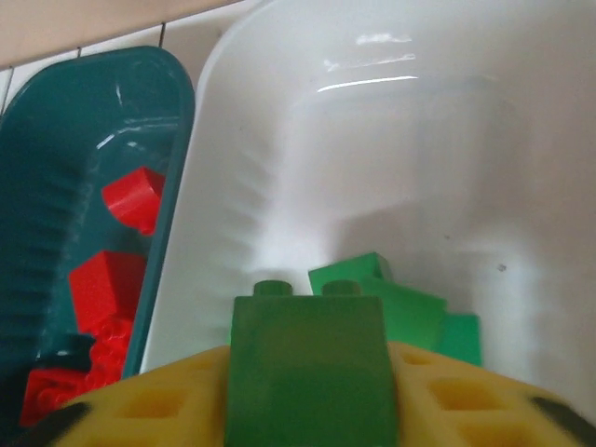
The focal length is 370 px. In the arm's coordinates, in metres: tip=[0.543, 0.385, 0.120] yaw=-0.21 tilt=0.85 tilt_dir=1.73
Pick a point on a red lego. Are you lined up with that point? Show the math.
Red lego: pixel (131, 197)
Going straight down, the gripper lands at: (305, 363)
Error right in the picture ≈ -0.118 m
Error up in the picture ≈ 0.082 m
Picture right, in the arm's axes = (cos(yaw), sin(yaw)) = (cos(-0.21), sin(-0.21)) = (0.978, -0.208)
Picture up, in the arm's axes = (-sin(yaw), cos(yaw)) = (0.208, 0.978)
Move = error right × picture right + error up × picture up = -0.118 × (0.978, -0.208) + 0.082 × (0.208, 0.978) = (-0.098, 0.105) m
Target = tip + move = (0.543, 0.385) + (-0.098, 0.105) = (0.445, 0.490) m
Distance to move = √((-0.098)² + 0.105²) = 0.144 m
Lined up (within 0.02 m)? 0.144 ≥ 0.02, so no
